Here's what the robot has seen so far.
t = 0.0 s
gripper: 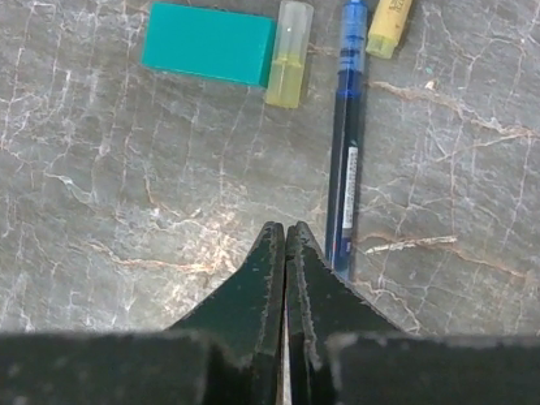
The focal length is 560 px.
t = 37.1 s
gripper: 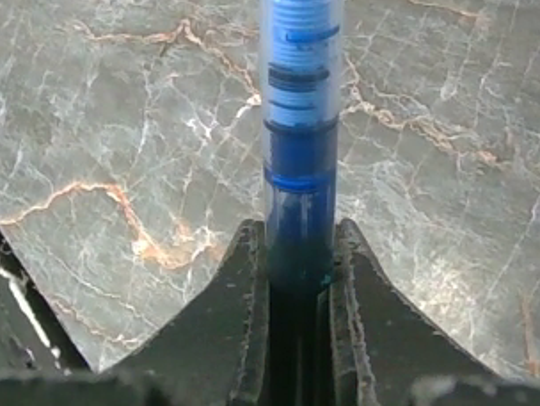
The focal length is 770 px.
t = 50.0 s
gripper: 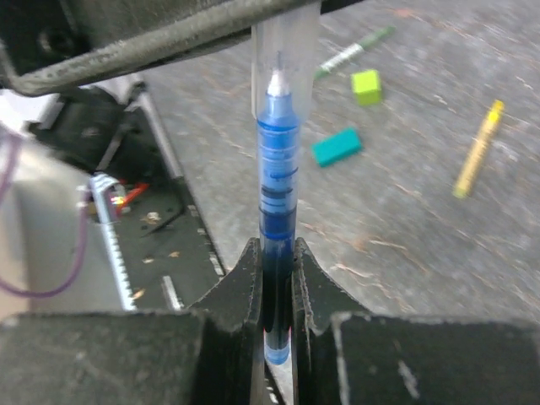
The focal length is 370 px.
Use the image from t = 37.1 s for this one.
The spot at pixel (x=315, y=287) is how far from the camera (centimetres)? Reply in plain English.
From where the picture was taken, the spot at pixel (x=315, y=287) is about 10.7 cm away.
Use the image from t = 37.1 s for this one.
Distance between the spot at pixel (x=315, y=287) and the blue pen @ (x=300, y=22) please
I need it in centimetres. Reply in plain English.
A straight line from the spot at pixel (x=315, y=287) to the blue pen @ (x=300, y=22) would be 3.9 cm long.
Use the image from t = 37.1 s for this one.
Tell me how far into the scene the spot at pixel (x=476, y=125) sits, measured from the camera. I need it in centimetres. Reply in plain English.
The z-distance from the camera to the spot at pixel (x=476, y=125) is 21.9 cm.
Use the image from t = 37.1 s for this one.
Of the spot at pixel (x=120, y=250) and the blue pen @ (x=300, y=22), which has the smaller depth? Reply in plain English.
Depth-wise, of the spot at pixel (x=120, y=250) and the blue pen @ (x=300, y=22), the nearer is the blue pen @ (x=300, y=22).
